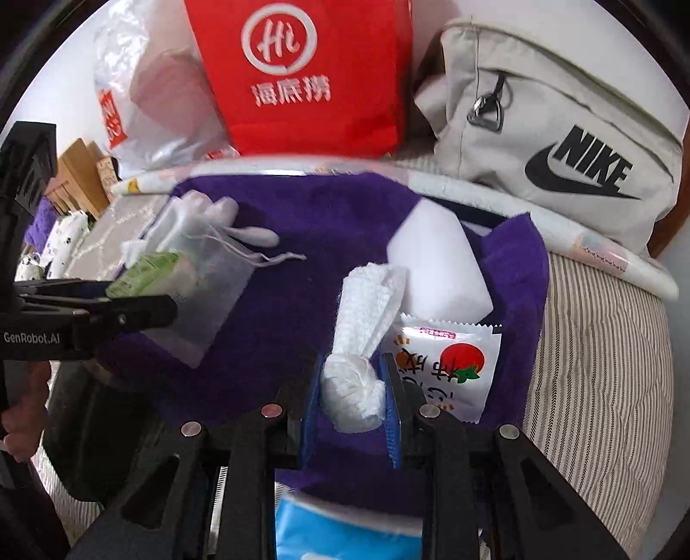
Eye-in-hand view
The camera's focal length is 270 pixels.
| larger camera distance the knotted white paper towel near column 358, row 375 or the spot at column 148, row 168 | the spot at column 148, row 168 |
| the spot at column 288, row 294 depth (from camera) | 19.2 cm |
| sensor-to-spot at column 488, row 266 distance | 15.5 cm |
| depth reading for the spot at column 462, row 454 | 5.5 cm |
